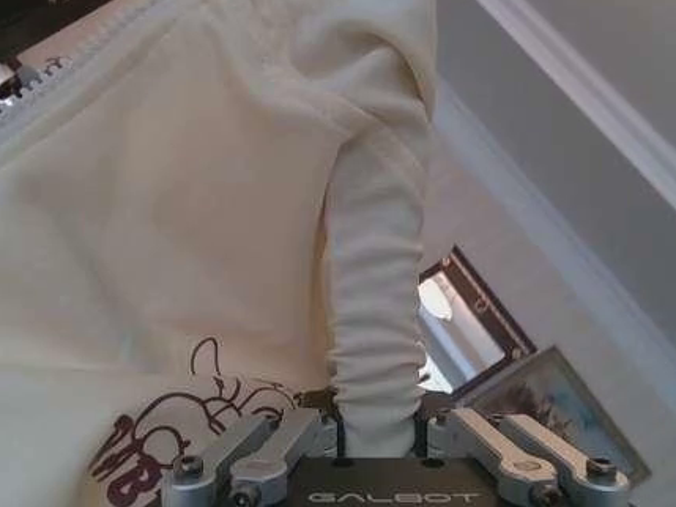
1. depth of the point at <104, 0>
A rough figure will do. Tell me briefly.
4.8 m or so.
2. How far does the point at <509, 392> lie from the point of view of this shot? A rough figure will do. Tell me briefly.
Looks like 3.3 m.
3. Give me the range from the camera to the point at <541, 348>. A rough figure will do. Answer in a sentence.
It's roughly 3.4 m from the lens.
